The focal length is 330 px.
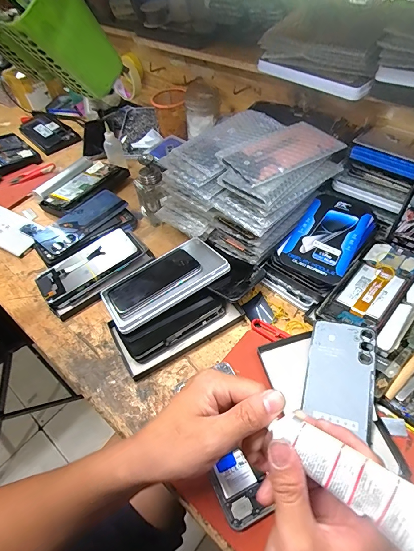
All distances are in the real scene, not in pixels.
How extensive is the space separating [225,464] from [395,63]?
1.619 ft

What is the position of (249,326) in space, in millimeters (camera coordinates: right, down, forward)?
(60, 73, 464)

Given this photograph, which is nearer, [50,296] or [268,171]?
[268,171]

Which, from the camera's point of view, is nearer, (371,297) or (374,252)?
(371,297)

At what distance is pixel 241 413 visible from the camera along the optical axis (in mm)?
247

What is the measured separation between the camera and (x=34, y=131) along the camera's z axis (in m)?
0.82

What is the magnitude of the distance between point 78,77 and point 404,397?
52.1 cm

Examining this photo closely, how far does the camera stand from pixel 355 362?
0.39 meters

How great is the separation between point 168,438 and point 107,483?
65mm

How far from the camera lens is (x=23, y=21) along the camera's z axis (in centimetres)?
28.8

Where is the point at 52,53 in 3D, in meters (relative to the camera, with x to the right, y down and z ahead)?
(-0.151, -0.216, 0.318)

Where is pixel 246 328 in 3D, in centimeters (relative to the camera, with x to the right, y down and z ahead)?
(5.6, 7.5, 46.1)

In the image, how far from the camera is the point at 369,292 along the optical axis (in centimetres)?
44.1

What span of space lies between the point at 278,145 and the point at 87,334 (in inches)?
15.22

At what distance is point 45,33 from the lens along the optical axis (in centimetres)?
31.6

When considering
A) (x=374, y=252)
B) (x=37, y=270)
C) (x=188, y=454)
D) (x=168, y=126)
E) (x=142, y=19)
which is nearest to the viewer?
(x=188, y=454)

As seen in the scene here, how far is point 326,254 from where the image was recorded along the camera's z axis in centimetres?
46.3

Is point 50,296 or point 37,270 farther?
point 37,270

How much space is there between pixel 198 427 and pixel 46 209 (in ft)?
1.82

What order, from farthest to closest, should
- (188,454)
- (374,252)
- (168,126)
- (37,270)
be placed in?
(168,126)
(37,270)
(374,252)
(188,454)

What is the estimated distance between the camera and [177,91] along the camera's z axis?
0.75 metres

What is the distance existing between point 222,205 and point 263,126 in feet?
0.51

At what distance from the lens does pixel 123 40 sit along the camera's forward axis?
2.429 feet
